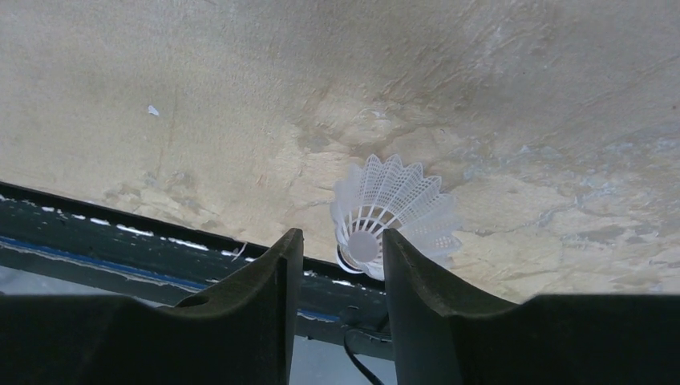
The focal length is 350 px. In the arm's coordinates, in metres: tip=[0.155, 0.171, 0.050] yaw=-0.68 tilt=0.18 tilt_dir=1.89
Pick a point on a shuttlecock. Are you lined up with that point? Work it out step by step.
Shuttlecock: at (388, 198)
Where the gripper would land: (356, 167)
Error right in the image ≈ 0.018 m
Error up in the image ≈ -0.015 m
Image right, in the arm's axes = (cos(yaw), sin(yaw)) = (cos(-0.68), sin(-0.68)) = (0.778, -0.629)
Image up, in the arm's axes = (-sin(yaw), cos(yaw)) = (0.629, 0.778)
Move = error right * image right + error up * image up = 0.018 * (0.778, -0.629) + (-0.015) * (0.629, 0.778) = (0.005, -0.023) m
New position = tip + move = (0.155, 0.171) + (0.005, -0.023) = (0.160, 0.148) m
Distance to move = sqrt(0.005^2 + (-0.023)^2) = 0.024 m
Lined up (within 0.02 m)? 0.024 >= 0.02, so no
